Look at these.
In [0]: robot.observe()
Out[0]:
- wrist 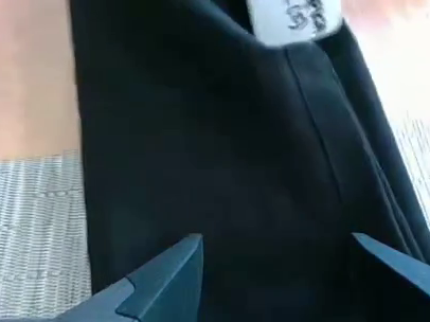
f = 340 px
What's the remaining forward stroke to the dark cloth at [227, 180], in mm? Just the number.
28

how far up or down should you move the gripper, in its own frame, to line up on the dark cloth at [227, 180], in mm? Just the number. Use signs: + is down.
-14

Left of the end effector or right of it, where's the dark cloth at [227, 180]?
left

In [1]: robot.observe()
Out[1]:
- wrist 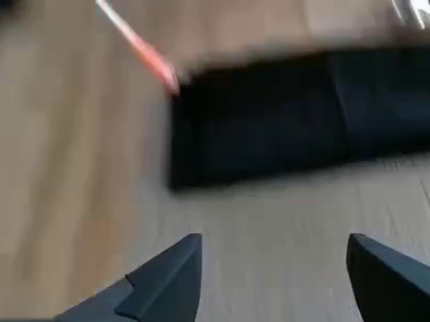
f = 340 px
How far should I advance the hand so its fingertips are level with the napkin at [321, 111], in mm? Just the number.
185

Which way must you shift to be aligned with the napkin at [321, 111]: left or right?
right

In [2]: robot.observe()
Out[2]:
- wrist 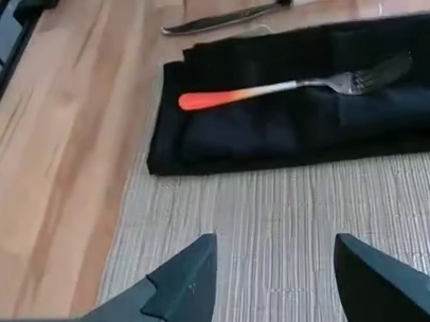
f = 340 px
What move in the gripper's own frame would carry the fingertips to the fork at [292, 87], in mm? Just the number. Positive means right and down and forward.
(+22, -39, +173)

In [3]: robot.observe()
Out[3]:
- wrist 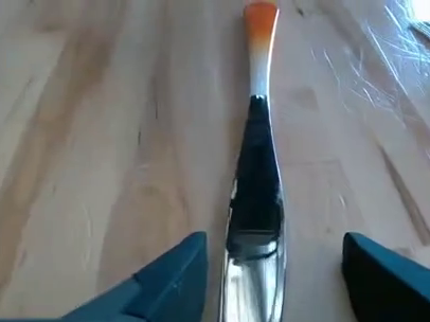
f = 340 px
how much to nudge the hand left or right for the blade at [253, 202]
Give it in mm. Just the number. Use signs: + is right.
-9

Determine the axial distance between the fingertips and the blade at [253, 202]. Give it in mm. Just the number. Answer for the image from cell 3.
12

